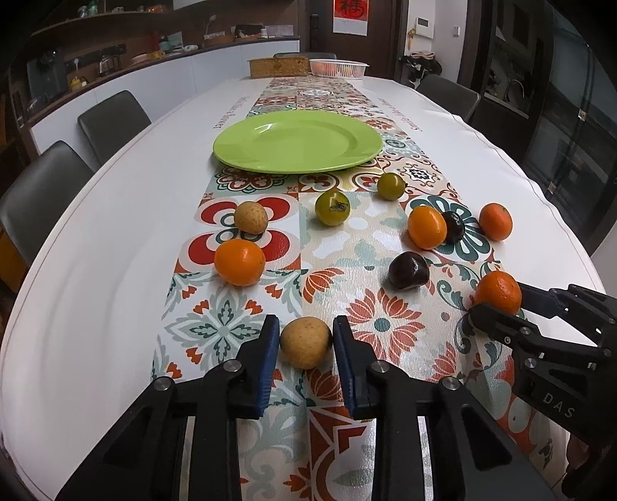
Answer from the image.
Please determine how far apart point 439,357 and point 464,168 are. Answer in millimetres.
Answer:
302mm
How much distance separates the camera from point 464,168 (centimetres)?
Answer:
28.2cm
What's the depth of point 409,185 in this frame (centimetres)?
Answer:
23.6cm
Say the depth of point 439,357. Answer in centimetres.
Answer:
12.3cm
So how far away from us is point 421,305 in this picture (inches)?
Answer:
5.8in
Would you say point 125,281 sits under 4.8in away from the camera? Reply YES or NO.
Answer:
NO
